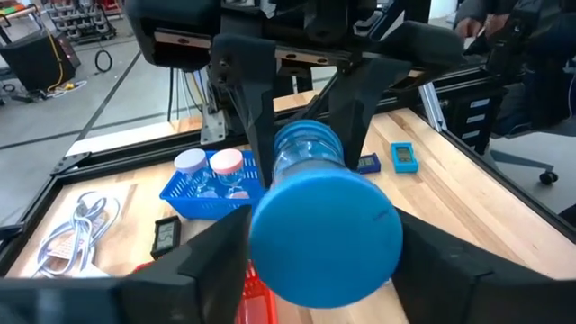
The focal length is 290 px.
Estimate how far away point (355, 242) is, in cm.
8.3
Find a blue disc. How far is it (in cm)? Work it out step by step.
Position in the image: (327, 229)
Edges: (249, 238), (401, 238)
Size in the image = 401 − 249 = 152 px
True size ≈ 4.3 cm
Distance = focal length × true size ÷ size in the image = 290 × 4.3 ÷ 152 = 8.2 cm
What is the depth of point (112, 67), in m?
4.05
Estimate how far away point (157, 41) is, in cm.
16.1
